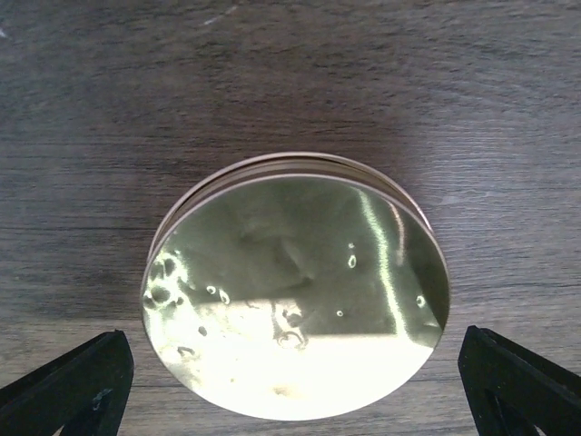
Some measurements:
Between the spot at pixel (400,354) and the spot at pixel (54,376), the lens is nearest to the spot at pixel (54,376).
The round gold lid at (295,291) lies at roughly 92 millimeters from the camera.
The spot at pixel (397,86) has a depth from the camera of 81 millimeters.
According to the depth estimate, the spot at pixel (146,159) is 86 millimeters from the camera.
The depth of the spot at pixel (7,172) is 86 millimeters.
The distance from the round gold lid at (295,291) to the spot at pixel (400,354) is 38 millimeters.
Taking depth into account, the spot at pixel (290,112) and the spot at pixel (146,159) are 37 millimeters apart.
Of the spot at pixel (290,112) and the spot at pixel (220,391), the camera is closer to the spot at pixel (290,112).
